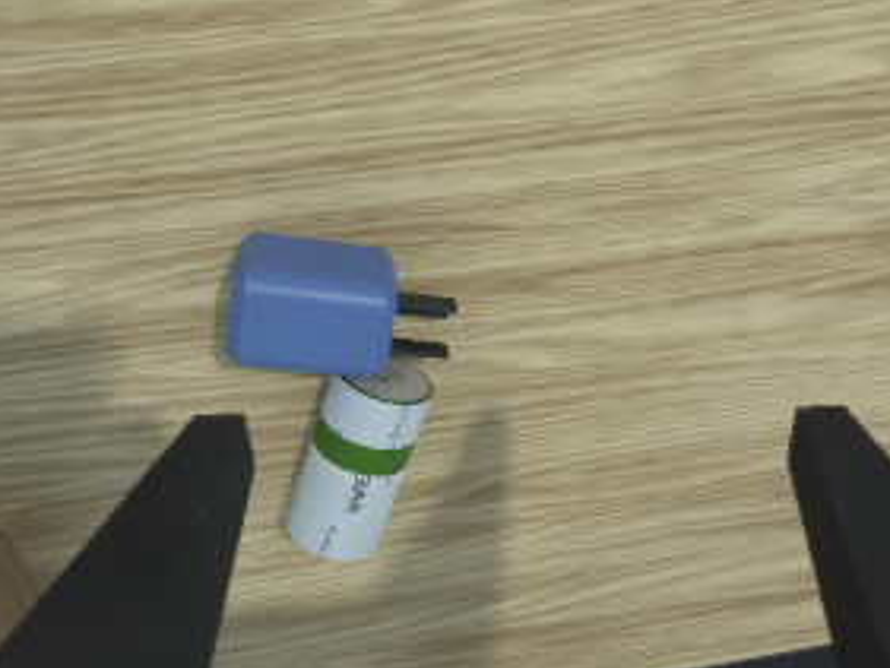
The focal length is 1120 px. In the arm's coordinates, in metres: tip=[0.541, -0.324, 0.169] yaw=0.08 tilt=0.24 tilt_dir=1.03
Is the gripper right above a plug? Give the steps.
Plug: pixel (321, 308)
Where the gripper would land: (442, 145)
Error right in the image ≈ -0.031 m
Error up in the image ≈ -0.028 m
Image right, in the arm's axes = (cos(yaw), sin(yaw)) = (cos(0.08), sin(0.08)) = (0.997, 0.080)
Image up, in the arm's axes = (-sin(yaw), cos(yaw)) = (-0.080, 0.997)
Move = error right × image right + error up × image up = -0.031 × (0.997, 0.080) + (-0.028) × (-0.080, 0.997) = (-0.029, -0.030) m
New position = tip + move = (0.541, -0.324) + (-0.029, -0.030) = (0.512, -0.354) m
Length of the move = √((-0.029)² + (-0.030)²) = 0.042 m
Lined up (within 0.02 m)? 0.042 ≥ 0.02, so no
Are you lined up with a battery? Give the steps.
Battery: pixel (356, 460)
Where the gripper would land: (442, 145)
Error right in the image ≈ -0.027 m
Error up in the image ≈ -0.073 m
Image right, in the arm's axes = (cos(yaw), sin(yaw)) = (cos(0.08), sin(0.08)) = (0.997, 0.080)
Image up, in the arm's axes = (-sin(yaw), cos(yaw)) = (-0.080, 0.997)
Move = error right × image right + error up × image up = -0.027 × (0.997, 0.080) + (-0.073) × (-0.080, 0.997) = (-0.021, -0.075) m
New position = tip + move = (0.541, -0.324) + (-0.021, -0.075) = (0.520, -0.399) m
Length of the move = √((-0.021)² + (-0.075)²) = 0.078 m
Lined up (within 0.02 m)? 0.078 ≥ 0.02, so no
